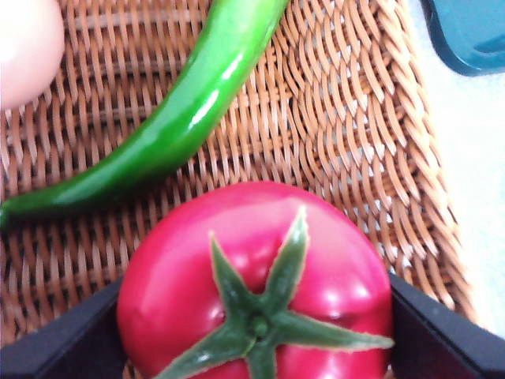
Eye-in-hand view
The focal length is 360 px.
- the basket seen at (328,118) left/right of gripper: Right
- the glossy red tomato seen at (169,304) left/right of gripper: Left
- Vertical direction from the tool axis to the basket seen at (328,118) in wrist view: Up
- fingers to the basket seen at (328,118) forward along the approach axis: 58 millimetres
- the green chili pepper seen at (239,28) left/right from fingers: Left by 9 millimetres
- wrist frame vert delta from the tool axis to the green chili pepper seen at (239,28): Up by 81 millimetres
- forward end effector travel left to the green chili pepper seen at (239,28): 55 millimetres
